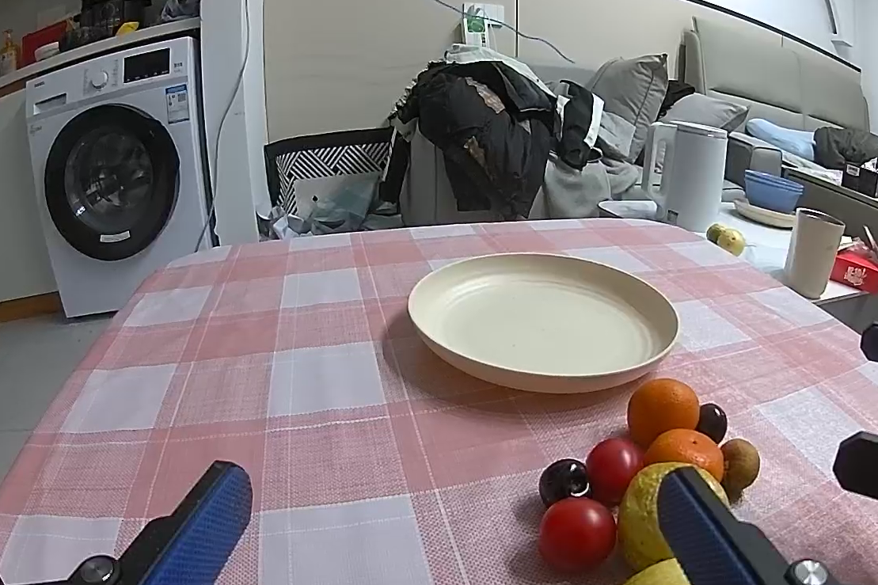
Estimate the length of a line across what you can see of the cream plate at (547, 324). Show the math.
True size ~ 19.4 cm
Edges: (408, 311), (677, 335)
Apparent size = sqrt((677 - 408)**2 + (335 - 311)**2) = 270 px
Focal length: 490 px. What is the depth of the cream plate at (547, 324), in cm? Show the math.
Depth = focal length * true size / apparent size = 490 * 19.4 / 270 = 35.2 cm
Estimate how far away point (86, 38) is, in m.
1.036
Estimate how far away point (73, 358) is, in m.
1.130
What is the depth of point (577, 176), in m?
1.320
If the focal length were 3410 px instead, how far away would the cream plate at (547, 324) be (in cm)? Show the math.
Depth = focal length * true size / apparent size = 3410 * 19.4 / 270 = 245.0 cm
